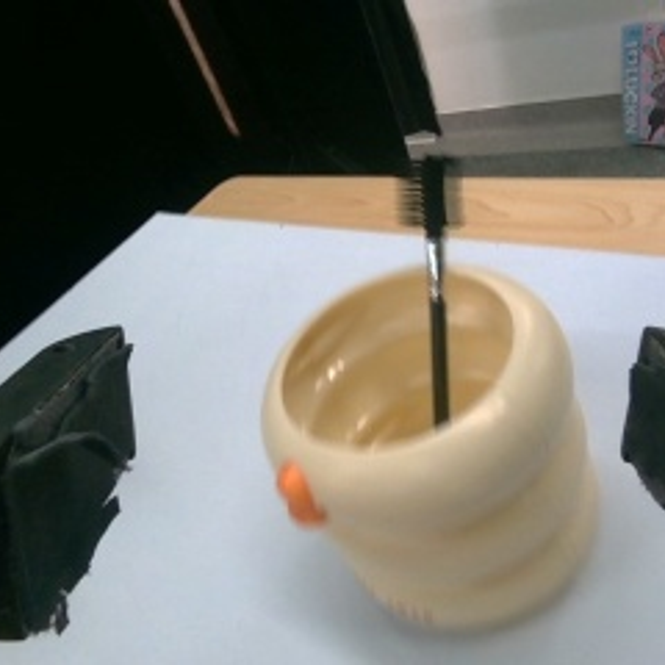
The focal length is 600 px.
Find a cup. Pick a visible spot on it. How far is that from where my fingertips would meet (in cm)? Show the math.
Where the fingertips would meet: at (367, 378), depth ≈ 11.2 cm
Cup: at (436, 444), depth ≈ 16.0 cm
Ahead = object depth - fingertip depth = 16.0 - 11.2 = 4.8 cm
Right of the fingertips ≈ 2.2 cm
Down from the fingertips ≈ 2.1 cm
Total distance = √(ahead² + right² + down²) = √(4.8² + 2.2² + 2.1²) = 5.7 cm
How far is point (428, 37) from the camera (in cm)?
171.5
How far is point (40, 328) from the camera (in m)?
0.55
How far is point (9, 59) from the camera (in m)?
1.13
